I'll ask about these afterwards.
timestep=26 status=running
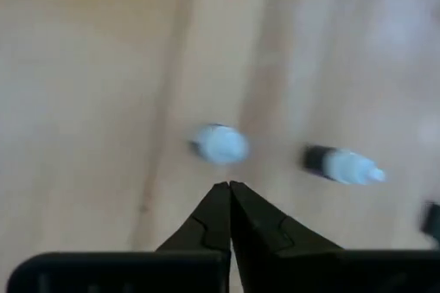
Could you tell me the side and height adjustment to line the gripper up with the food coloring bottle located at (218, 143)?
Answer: Left 0.1 inches; up 0.4 inches
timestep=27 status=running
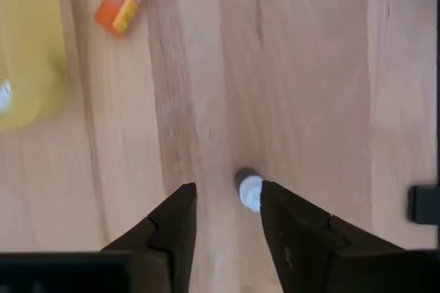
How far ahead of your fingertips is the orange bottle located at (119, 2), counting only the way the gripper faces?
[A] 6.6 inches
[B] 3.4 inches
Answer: B
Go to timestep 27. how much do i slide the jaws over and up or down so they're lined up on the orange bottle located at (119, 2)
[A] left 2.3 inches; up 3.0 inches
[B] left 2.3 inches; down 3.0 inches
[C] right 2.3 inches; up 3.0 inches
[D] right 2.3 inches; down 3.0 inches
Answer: A
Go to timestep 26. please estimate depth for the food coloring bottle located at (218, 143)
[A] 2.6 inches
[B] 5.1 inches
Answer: B
